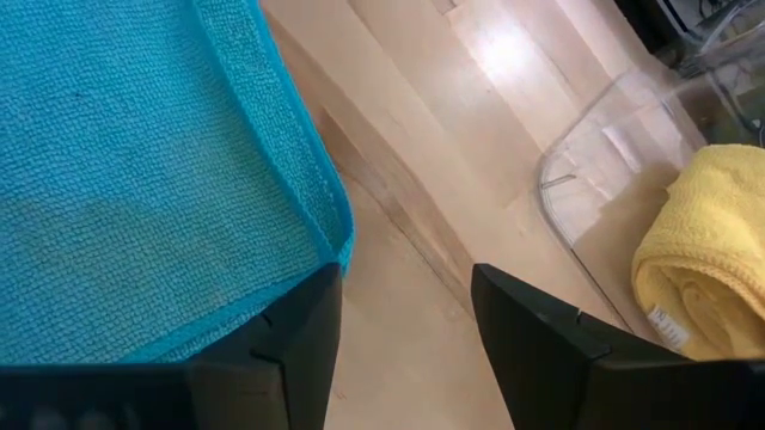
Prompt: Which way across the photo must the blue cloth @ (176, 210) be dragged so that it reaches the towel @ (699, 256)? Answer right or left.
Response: Right

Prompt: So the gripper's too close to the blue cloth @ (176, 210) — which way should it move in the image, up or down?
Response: Down

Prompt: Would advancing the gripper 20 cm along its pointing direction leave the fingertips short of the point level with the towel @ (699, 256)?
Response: No

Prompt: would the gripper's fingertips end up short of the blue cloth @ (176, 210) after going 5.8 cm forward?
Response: No

